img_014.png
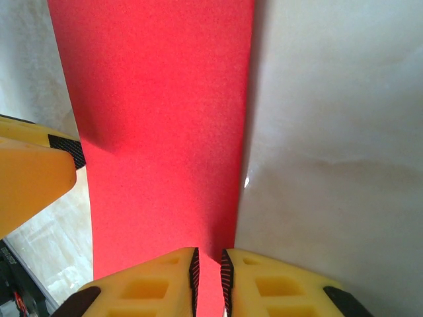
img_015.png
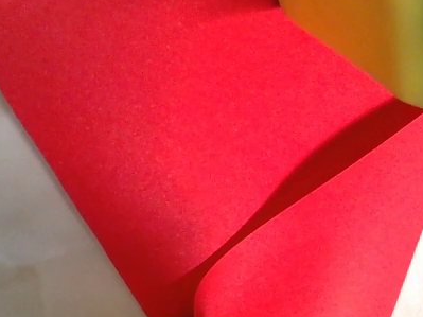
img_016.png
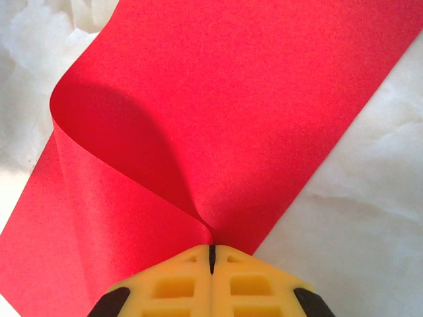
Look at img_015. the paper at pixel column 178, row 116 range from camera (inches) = 3
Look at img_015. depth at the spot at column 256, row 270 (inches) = 4
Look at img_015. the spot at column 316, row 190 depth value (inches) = 4
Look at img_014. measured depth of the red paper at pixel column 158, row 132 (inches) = 4
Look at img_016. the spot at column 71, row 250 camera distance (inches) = 4
